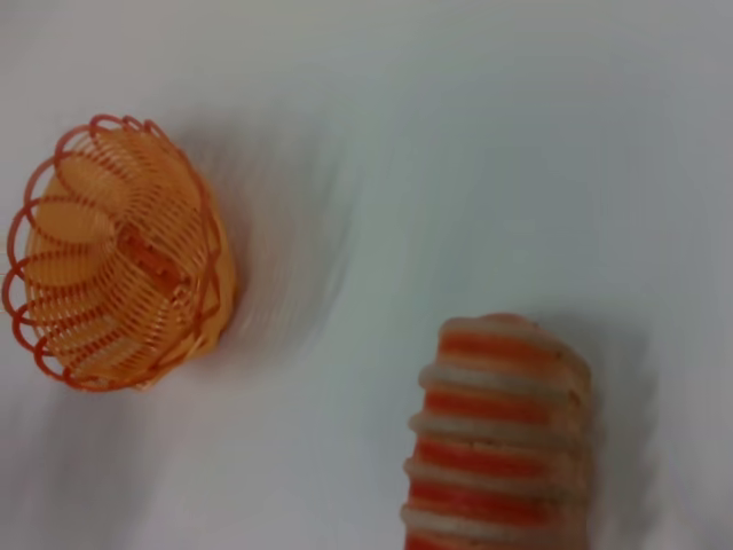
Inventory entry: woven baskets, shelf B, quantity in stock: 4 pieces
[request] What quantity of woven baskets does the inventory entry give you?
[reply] The entry lists 4 pieces in stock.
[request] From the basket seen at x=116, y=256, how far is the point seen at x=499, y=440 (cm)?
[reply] 27.4 cm
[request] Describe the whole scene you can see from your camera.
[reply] You are looking at a plain, pale grey-white surface with soft shadows on it. An orange woven basket with a looped rim is on the left, and a ribbed object with red-orange and beige stripes is at the lower right, cut off by the bottom edge. The picture is somewhat blurry.
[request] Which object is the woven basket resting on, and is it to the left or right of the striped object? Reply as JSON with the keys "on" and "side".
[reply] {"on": "pale grey-white surface", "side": "left"}
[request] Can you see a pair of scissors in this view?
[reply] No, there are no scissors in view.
